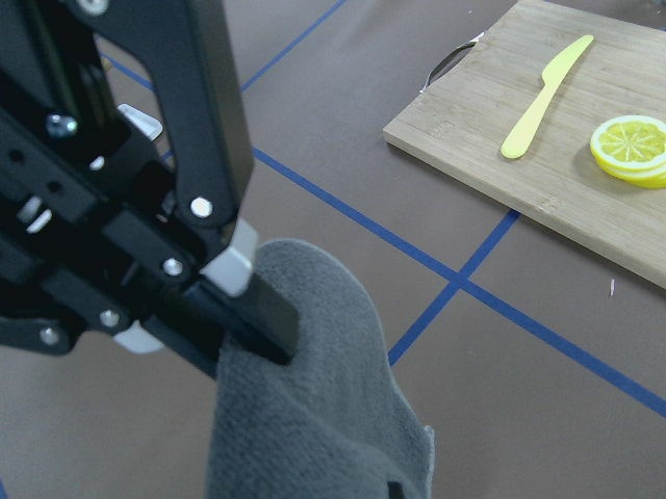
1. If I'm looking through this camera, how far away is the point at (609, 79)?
approx. 17.7 inches
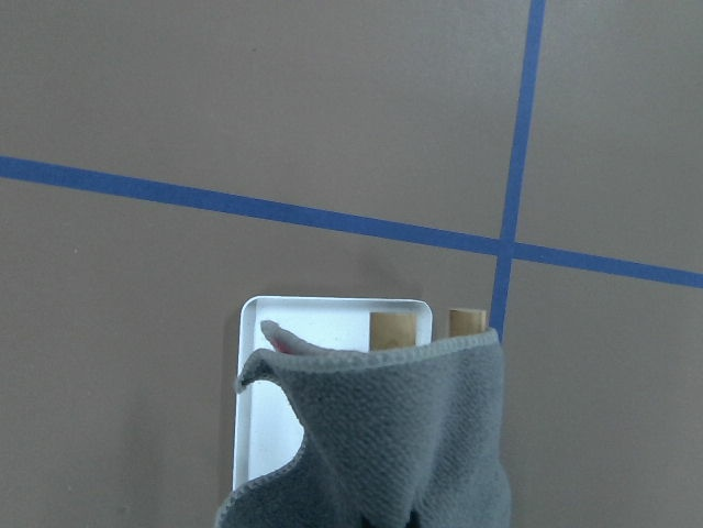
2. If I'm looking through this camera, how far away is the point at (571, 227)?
approx. 12.6 inches
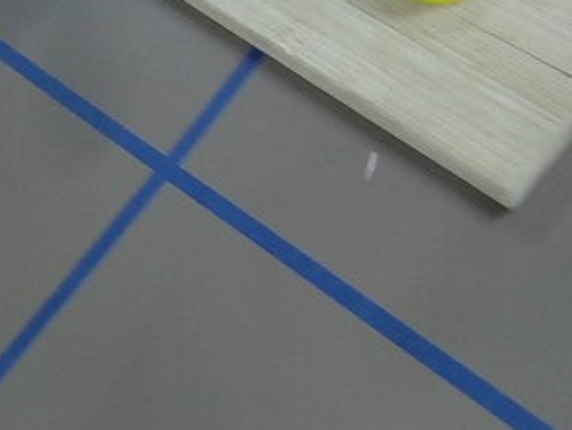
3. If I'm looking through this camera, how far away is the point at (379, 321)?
approx. 16.3 inches
